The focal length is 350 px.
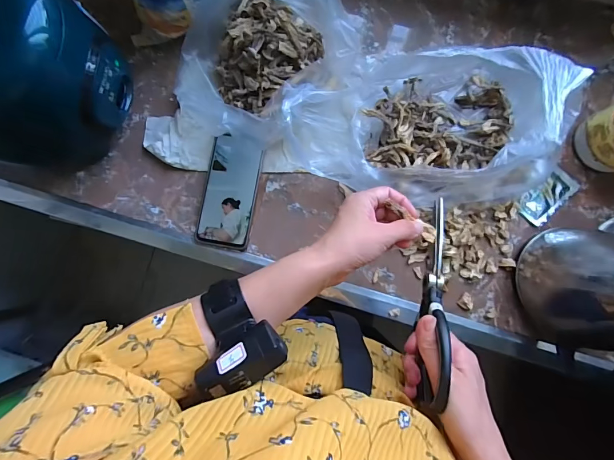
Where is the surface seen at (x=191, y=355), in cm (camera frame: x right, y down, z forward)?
(-9.4, 9.9, 29.1)

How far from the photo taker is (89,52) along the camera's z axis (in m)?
0.395

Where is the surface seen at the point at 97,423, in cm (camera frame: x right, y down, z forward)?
(-13.0, 11.8, 22.5)

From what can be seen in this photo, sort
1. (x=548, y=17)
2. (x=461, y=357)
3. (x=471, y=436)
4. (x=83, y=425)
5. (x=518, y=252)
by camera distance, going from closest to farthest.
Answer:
(x=83, y=425)
(x=471, y=436)
(x=461, y=357)
(x=518, y=252)
(x=548, y=17)

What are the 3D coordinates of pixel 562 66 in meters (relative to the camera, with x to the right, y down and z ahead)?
(0.240, -0.156, 0.333)

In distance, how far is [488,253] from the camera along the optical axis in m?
0.512

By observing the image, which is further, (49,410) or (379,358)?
(379,358)

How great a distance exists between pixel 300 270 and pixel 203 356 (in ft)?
0.346

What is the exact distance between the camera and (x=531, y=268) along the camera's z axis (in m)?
0.495

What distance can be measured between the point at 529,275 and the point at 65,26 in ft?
2.103

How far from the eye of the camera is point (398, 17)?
541mm

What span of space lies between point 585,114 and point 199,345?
0.611 m

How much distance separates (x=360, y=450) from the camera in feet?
0.804

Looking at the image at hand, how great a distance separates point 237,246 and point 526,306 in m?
0.400

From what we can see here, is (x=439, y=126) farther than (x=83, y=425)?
Yes

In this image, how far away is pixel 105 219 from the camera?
515 millimetres

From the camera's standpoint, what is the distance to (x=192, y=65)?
1.535ft

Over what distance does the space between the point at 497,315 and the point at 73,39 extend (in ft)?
2.084

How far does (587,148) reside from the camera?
0.509m

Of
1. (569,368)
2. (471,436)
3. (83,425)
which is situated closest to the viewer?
(83,425)

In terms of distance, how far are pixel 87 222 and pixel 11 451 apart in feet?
1.278

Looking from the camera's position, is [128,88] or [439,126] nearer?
[128,88]

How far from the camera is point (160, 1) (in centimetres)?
44.9
